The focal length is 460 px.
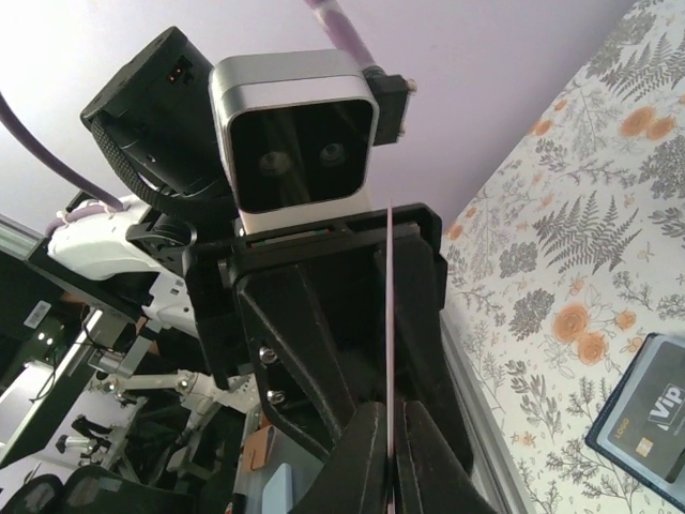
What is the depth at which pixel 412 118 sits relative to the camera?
0.715 meters

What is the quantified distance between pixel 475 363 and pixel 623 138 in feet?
1.011

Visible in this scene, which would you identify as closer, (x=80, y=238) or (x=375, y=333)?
(x=375, y=333)

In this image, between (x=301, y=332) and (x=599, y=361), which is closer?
(x=301, y=332)

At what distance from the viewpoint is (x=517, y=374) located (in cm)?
45.4

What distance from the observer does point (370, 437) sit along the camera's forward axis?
7.5 centimetres

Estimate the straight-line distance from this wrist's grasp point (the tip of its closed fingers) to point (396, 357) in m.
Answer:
0.049

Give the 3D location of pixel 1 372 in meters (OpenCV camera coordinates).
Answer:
(-2.583, 0.879, 3.743)

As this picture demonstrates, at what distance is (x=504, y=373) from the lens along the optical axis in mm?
470

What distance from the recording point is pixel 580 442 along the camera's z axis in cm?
35.4

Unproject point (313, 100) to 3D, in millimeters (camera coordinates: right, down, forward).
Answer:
(-8, -42, 125)

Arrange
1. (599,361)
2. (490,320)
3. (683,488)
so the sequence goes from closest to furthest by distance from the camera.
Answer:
(683,488)
(599,361)
(490,320)

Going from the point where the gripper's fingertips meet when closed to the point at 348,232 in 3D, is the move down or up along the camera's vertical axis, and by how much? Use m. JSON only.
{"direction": "up", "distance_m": 0.044}

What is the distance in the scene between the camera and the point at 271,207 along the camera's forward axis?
0.529 feet

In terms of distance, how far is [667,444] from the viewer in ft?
0.923

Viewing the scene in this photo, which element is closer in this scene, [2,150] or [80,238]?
[80,238]

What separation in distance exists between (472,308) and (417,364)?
0.468 m

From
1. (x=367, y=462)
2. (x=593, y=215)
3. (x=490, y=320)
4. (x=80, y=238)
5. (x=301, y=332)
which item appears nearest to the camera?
(x=367, y=462)

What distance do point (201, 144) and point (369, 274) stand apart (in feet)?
0.322

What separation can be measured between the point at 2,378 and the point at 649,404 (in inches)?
175.62

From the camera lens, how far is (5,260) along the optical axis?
846 mm

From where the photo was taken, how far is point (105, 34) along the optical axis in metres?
0.642

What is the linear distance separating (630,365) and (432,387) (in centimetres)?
29.8

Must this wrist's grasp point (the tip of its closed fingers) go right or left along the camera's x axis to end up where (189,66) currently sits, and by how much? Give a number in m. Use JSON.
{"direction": "left", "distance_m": 0.074}

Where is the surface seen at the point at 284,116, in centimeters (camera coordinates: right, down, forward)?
(-1.6, -3.8, 12.8)

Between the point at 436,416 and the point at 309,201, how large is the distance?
83 mm

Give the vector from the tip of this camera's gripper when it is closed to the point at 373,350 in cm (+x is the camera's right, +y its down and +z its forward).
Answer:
(0.0, 0.1, 7.9)
